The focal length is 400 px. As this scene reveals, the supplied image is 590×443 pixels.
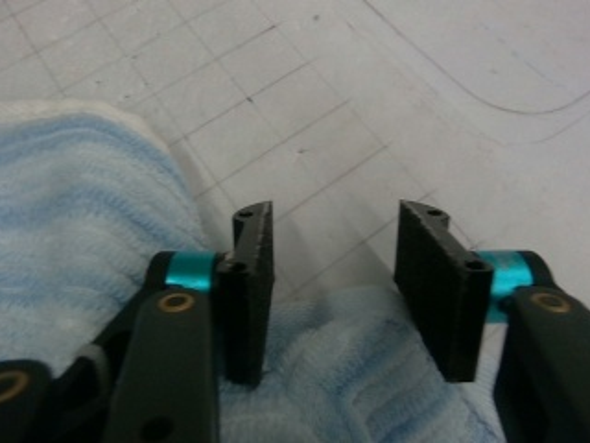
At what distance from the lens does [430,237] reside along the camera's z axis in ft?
0.254

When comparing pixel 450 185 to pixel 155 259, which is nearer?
pixel 155 259

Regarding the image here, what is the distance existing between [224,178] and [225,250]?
0.030m

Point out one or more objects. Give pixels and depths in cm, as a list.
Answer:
- towel [23,213]: 9.6 cm

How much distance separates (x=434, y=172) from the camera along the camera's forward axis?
11.9 centimetres

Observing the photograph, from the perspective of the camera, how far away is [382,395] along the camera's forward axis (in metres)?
0.082

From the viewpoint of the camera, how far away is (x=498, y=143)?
0.401 ft

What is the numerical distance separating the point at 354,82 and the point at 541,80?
0.061 metres

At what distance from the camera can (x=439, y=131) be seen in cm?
12.4

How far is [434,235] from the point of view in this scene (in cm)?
7.6

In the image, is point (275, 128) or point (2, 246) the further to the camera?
point (275, 128)

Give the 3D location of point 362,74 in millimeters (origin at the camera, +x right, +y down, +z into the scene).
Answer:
(22, -48, 131)

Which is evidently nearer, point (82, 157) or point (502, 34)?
point (82, 157)

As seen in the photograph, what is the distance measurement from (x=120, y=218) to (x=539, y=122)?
0.125 m

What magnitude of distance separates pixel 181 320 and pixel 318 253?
5.6 centimetres

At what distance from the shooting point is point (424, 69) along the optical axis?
5.17 inches

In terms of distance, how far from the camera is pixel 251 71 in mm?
132

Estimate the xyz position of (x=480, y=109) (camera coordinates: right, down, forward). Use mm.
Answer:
(59, -35, 126)
